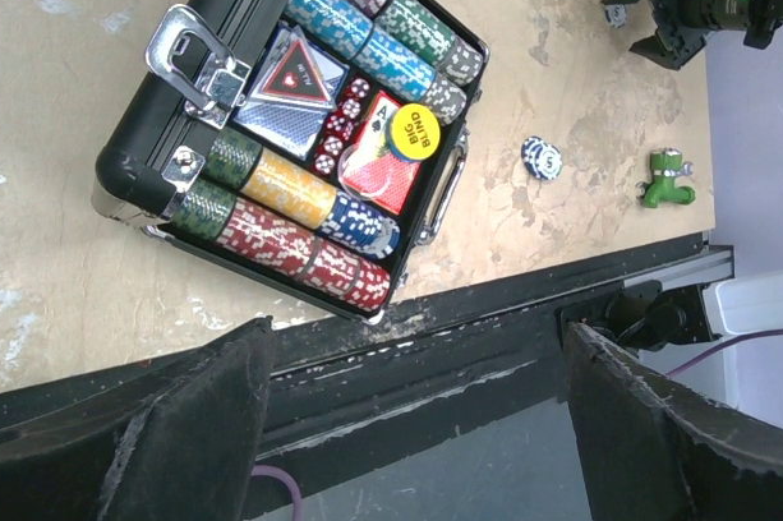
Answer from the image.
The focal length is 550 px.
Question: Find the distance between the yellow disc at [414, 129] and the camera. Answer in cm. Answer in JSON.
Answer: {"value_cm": 49.3}

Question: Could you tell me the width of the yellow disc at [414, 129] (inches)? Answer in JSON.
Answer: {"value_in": 2.0}

